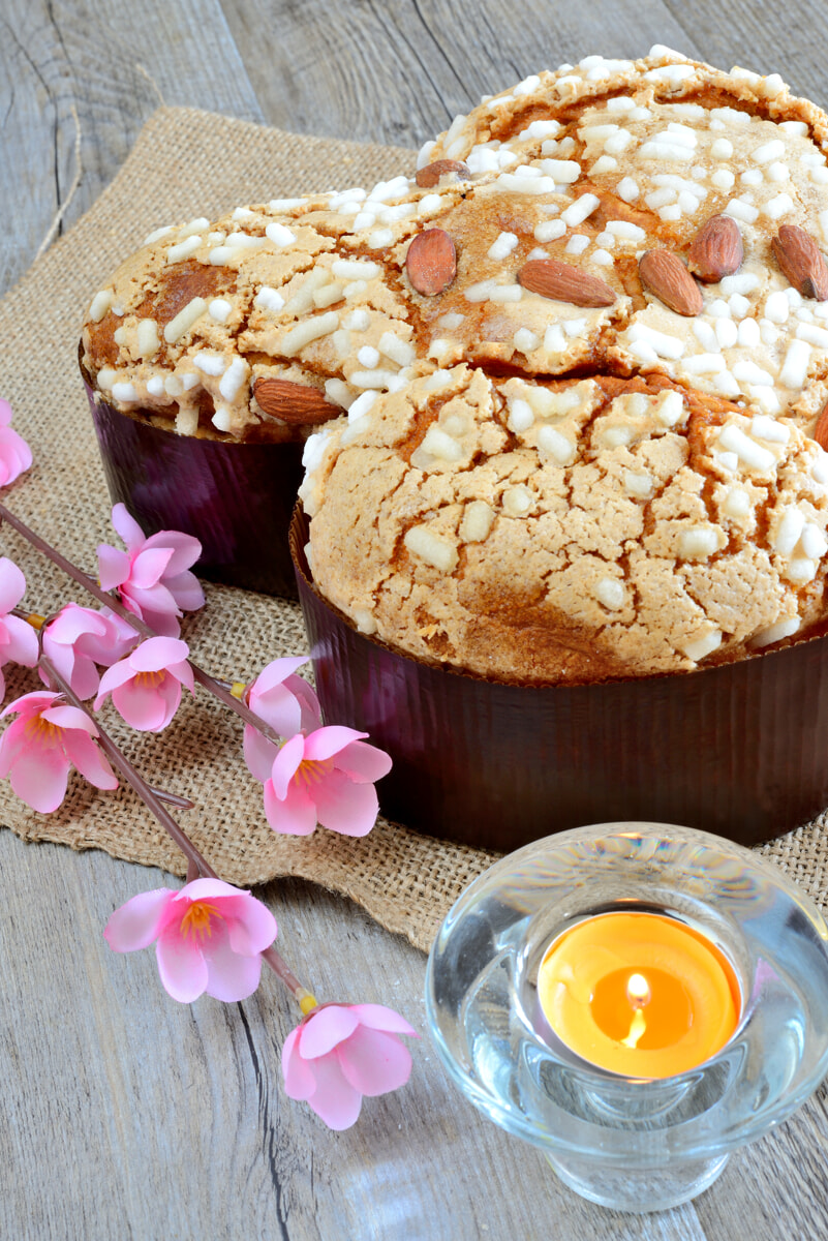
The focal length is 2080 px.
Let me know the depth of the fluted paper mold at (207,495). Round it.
52 centimetres or so.
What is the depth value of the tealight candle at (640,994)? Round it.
Roughly 39 centimetres from the viewpoint.
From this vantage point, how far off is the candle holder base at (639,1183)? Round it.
The depth is 40 centimetres.
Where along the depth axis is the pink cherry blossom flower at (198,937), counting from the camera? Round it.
43 centimetres, roughly.
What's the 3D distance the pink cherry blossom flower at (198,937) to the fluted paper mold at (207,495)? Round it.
13 centimetres
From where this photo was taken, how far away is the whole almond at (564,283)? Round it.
I'd estimate 45 centimetres.
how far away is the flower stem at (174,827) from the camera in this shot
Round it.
Approximately 44 centimetres.
